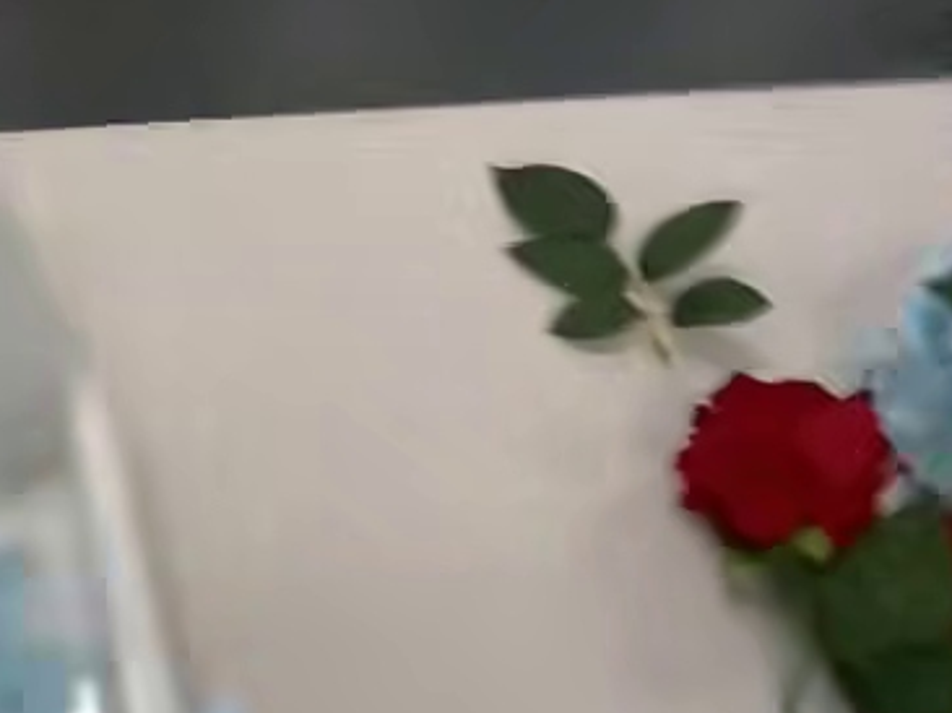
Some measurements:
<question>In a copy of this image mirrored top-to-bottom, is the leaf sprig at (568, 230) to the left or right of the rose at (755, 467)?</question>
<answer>Left</answer>
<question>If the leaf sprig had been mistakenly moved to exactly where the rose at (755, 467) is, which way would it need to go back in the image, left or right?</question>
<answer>Left</answer>
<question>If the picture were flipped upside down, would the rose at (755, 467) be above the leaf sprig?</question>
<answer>Yes</answer>
